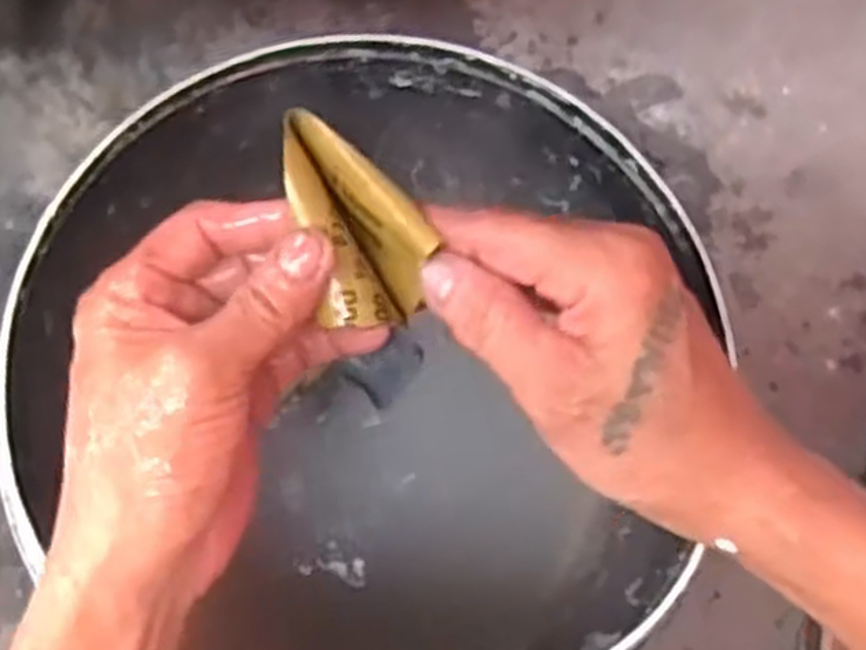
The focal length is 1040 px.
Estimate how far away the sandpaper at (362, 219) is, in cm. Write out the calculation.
Edges: (304, 108), (363, 327)
True span ≈ 7.8 cm
Apparent span = √((363 − 304)² + (327 − 108)²) = 227 px
Distance = focal length × true span ÷ apparent span = 1040 × 7.8 ÷ 227 = 35.7 cm
